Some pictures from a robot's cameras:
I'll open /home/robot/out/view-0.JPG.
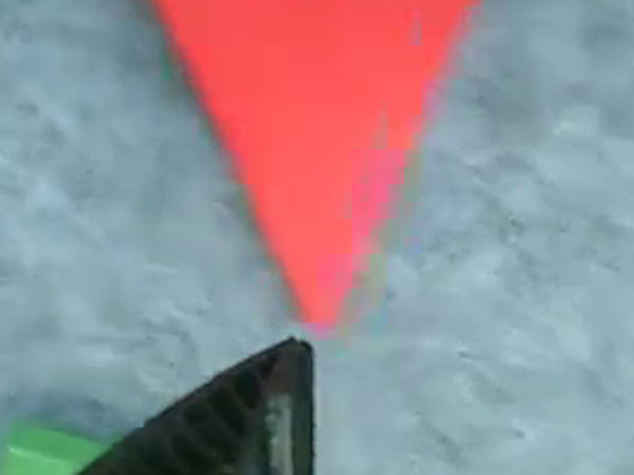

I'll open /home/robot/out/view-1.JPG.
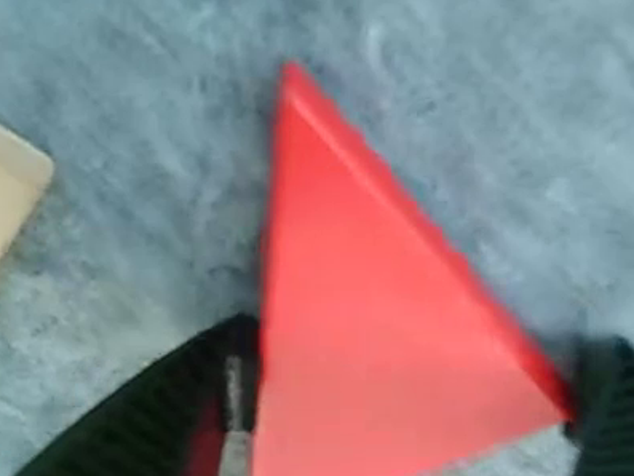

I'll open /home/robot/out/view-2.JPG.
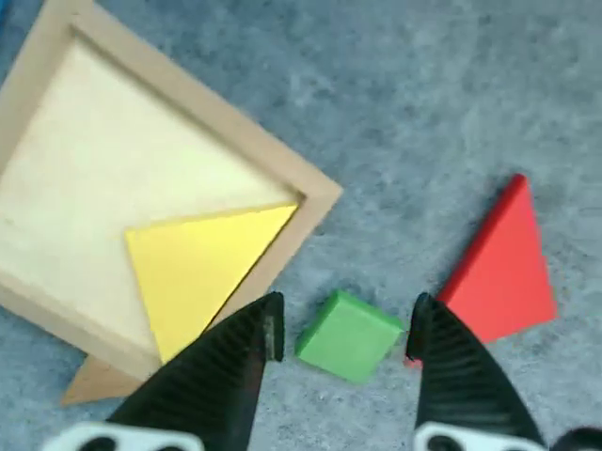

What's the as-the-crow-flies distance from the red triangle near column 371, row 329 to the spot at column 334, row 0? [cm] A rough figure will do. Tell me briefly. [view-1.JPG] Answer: Somewhere around 5 centimetres.
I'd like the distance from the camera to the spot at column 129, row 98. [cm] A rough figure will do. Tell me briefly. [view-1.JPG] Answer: About 10 centimetres.
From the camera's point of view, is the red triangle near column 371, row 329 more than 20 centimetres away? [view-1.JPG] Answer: No.
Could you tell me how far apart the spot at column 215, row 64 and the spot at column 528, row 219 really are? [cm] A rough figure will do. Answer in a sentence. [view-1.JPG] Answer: My estimate is 5 centimetres.
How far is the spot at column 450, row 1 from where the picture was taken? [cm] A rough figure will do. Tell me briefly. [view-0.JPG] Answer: About 14 centimetres from the camera.
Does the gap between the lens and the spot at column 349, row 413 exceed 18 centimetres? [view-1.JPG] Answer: No.
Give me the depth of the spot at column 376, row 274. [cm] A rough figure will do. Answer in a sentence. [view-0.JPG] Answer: I'd say 16 centimetres.
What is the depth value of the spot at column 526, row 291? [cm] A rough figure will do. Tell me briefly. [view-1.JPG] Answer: Maybe 11 centimetres.
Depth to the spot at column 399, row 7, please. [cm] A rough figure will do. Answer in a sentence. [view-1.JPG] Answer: The depth is 8 centimetres.
